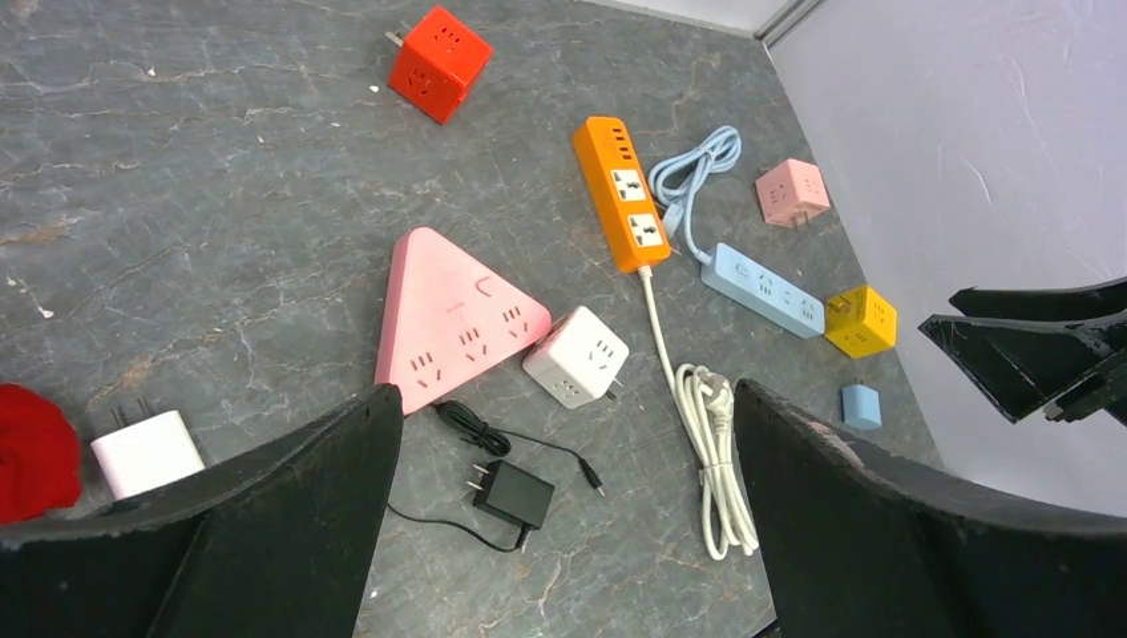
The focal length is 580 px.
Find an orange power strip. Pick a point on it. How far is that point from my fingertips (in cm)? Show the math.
Where the fingertips would meet: pixel (565, 392), depth ≈ 14.9 cm
Orange power strip: pixel (604, 146), depth ≈ 57.3 cm
Forward = object depth - fingertip depth = 57.3 - 14.9 = 42.4 cm
Right of the fingertips ≈ 3.3 cm
Down from the fingertips ≈ -19.2 cm
Total distance = √(forward² + right² + down²) = √(42.4² + 3.3² + (-19.2)²) = 46.7 cm
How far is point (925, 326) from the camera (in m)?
0.384
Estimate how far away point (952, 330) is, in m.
0.373
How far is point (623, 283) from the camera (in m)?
0.568
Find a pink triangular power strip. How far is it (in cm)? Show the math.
Position in the image: (463, 319)
Edge pixels: (400, 239), (477, 374)
Size in pixels = √((477 - 400)² + (374 - 239)²) = 155 px
Real size ≈ 11.2 cm
Distance from the camera = focal length · real size / size in pixels = 580 · 11.2 / 155 = 41.9 cm
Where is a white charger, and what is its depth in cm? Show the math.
Position in the image: (577, 358)
Edge pixels: (549, 392), (608, 327)
Size in pixels = √((608 - 549)² + (392 - 327)²) = 88 px
Real size ≈ 7.2 cm
Distance from the camera = focal length · real size / size in pixels = 580 · 7.2 / 88 = 47.5 cm
